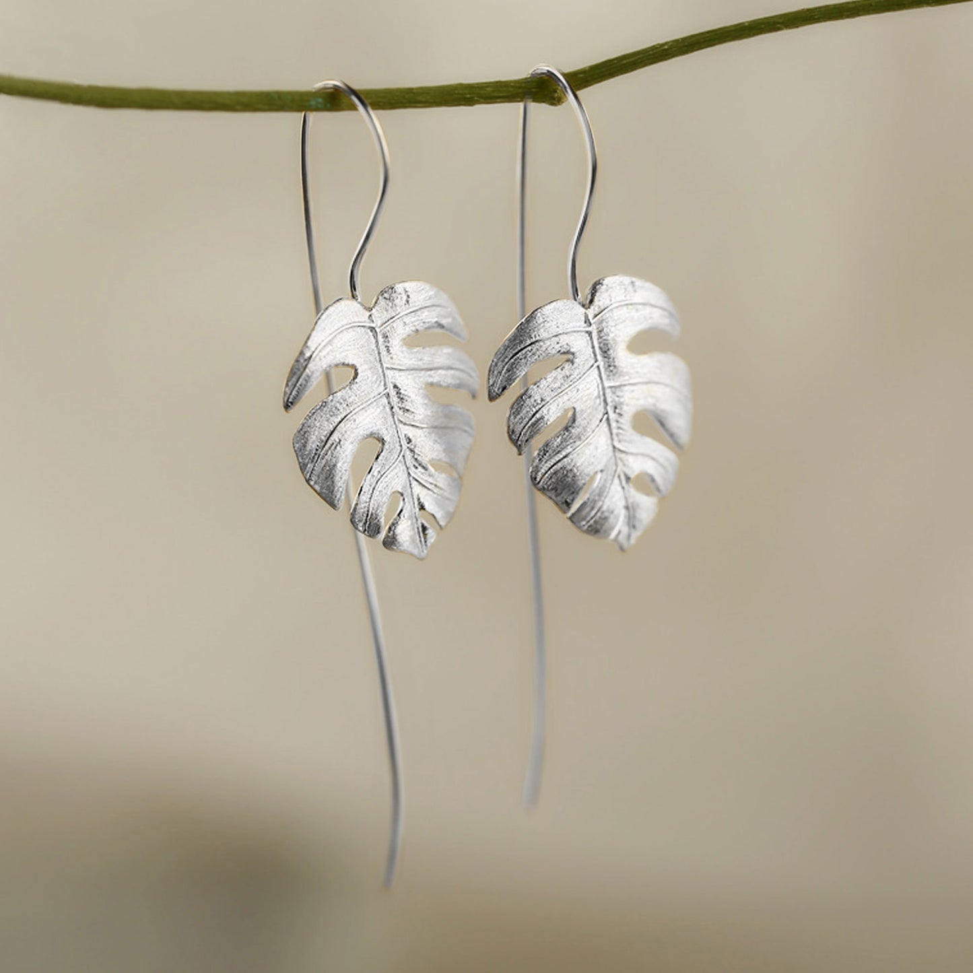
- Identify the larger of the earring near [384, 419] and the hook loop near [592, 173].
- The earring.
- What's the earring near [384, 419]'s width? I need it in cm. Round it.
- Roughly 1cm.
- Can u tell how long the long silver wire near [330, 384] is
I need it in cm. Round it.
- Roughly 5cm.
